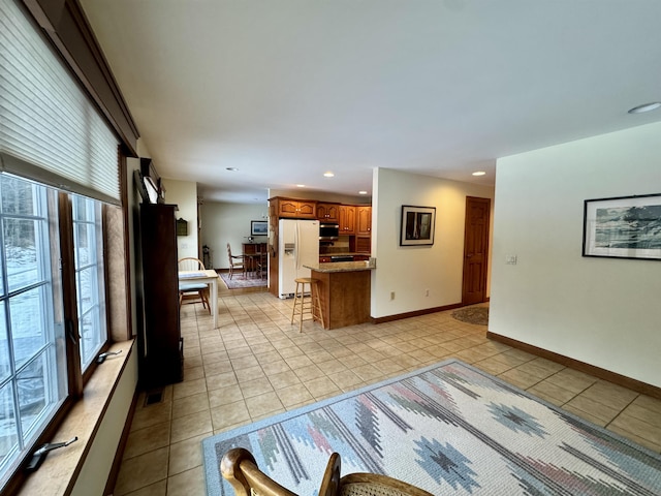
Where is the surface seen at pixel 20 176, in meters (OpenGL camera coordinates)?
(-0.94, 0.22, -0.80)

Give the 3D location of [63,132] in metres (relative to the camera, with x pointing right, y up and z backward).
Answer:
(-1.15, 0.50, -1.14)

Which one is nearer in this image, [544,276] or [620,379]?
[620,379]

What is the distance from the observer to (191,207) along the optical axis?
512 centimetres

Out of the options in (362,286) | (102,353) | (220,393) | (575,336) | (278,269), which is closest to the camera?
(102,353)

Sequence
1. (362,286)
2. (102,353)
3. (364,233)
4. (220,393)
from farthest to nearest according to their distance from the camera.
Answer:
(364,233) > (362,286) > (220,393) > (102,353)

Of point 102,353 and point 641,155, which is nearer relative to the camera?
point 102,353

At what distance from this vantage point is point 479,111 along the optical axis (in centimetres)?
204

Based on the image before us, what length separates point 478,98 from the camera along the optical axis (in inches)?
72.8

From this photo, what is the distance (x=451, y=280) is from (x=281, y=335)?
3250 mm

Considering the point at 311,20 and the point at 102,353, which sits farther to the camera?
the point at 102,353

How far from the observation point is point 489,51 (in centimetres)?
137

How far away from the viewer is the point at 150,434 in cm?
184

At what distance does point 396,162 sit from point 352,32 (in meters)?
2.50

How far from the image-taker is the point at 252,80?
1662mm

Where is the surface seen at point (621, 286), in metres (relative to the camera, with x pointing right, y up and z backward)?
(2.71, -0.36, -2.46)

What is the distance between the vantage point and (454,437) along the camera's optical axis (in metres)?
1.81

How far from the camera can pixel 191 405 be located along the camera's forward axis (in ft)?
7.08

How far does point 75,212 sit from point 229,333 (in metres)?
2.59

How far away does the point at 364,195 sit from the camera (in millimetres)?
7164

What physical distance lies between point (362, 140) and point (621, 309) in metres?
2.93

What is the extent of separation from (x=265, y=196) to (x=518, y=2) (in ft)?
23.3

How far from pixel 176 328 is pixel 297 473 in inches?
63.8
